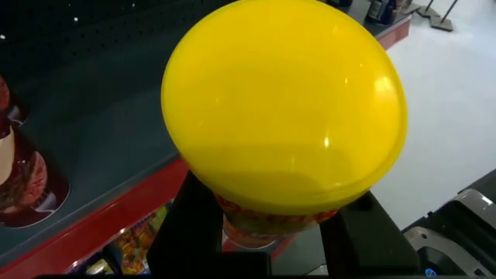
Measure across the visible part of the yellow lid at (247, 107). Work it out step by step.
Physical size ≈ 6.3 cm
Edges: (162, 107), (405, 107)
Size in the image = 405 − 162 = 243 px
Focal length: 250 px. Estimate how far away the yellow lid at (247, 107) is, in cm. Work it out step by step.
Distance from the camera = focal length × physical size ÷ size in the image = 250 × 6.3 ÷ 243 = 6.5 cm
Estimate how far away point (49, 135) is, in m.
0.310
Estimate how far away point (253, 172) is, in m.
0.057
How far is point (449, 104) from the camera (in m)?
1.985
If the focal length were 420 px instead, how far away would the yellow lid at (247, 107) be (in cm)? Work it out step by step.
Distance from the camera = focal length × physical size ÷ size in the image = 420 × 6.3 ÷ 243 = 10.9 cm
